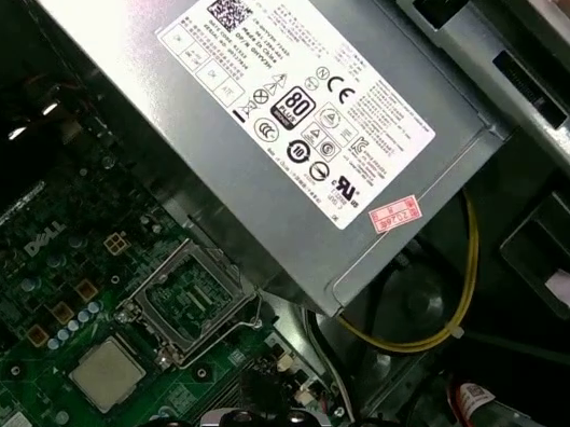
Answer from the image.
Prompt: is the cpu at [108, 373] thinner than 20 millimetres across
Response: no

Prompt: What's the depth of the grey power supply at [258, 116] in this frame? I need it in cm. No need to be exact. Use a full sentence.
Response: The distance from the camera to the grey power supply at [258, 116] is 12 centimetres.

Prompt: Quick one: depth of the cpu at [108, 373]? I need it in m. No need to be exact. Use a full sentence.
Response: The cpu at [108, 373] appears at a camera distance of 0.24 metres.

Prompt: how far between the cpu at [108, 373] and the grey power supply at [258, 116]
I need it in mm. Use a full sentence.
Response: From the cpu at [108, 373] to the grey power supply at [258, 116] it is 183 millimetres.

